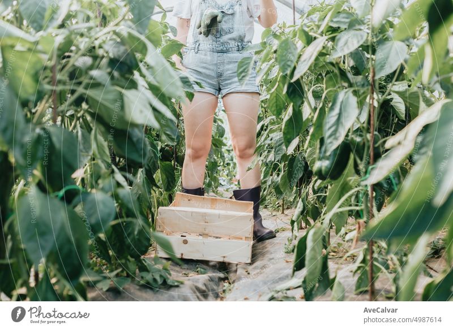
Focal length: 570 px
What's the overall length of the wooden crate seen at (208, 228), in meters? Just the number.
0.45

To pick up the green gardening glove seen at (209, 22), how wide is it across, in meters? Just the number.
0.09

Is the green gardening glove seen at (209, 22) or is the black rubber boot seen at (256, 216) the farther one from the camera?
black rubber boot

